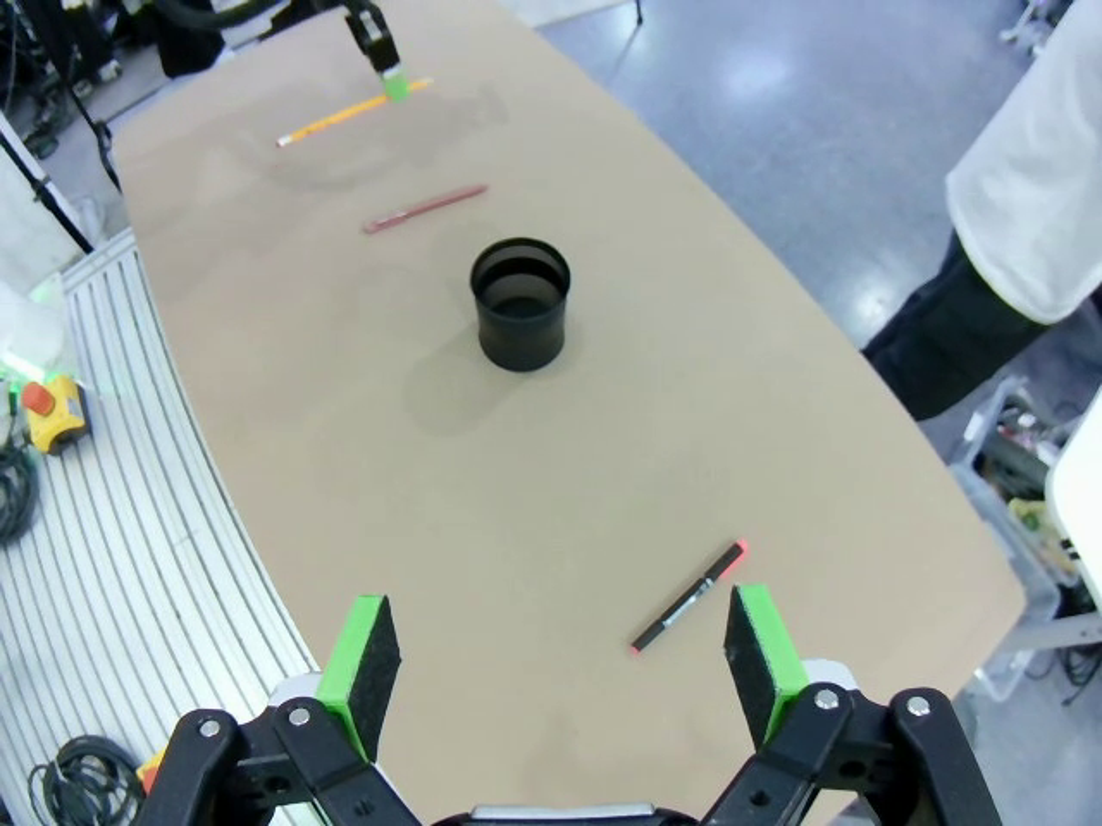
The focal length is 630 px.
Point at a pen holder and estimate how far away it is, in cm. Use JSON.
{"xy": [522, 276], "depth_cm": 54.9}
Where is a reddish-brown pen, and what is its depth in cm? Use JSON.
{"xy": [465, 193], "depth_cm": 65.2}
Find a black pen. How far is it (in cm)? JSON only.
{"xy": [736, 551], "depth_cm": 52.0}
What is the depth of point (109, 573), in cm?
62.5
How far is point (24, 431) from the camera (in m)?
0.663
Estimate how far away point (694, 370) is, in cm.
58.8
